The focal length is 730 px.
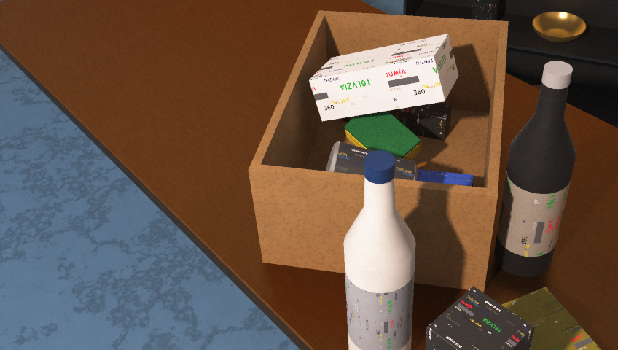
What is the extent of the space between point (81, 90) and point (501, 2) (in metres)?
1.602

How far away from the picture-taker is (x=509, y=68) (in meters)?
2.623

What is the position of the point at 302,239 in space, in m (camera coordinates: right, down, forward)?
(-0.009, 0.085, 0.964)

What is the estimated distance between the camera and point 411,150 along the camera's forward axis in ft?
3.451

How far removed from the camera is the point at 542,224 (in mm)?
899

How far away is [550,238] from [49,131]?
6.715 feet

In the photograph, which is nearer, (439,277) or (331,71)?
(439,277)

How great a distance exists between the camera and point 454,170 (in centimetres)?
112.6

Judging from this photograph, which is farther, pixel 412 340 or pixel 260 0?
pixel 260 0

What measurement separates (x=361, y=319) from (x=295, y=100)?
1.201 feet

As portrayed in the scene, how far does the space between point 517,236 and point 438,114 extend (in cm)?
30.1

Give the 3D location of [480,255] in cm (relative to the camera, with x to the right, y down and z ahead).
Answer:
(21.3, 10.0, 90.8)

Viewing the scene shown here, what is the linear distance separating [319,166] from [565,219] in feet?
1.230

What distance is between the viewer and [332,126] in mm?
1230

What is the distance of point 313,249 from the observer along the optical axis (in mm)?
973

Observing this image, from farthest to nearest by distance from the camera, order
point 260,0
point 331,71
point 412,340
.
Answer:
point 260,0 > point 331,71 > point 412,340

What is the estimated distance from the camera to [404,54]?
39.98 inches

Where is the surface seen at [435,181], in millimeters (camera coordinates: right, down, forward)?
(176, 9, 1019)

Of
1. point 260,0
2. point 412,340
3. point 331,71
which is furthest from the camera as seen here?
point 260,0

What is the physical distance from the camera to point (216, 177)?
115.6 centimetres

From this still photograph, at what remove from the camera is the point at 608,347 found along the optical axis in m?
0.876

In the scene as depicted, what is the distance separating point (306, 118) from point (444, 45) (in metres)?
0.241
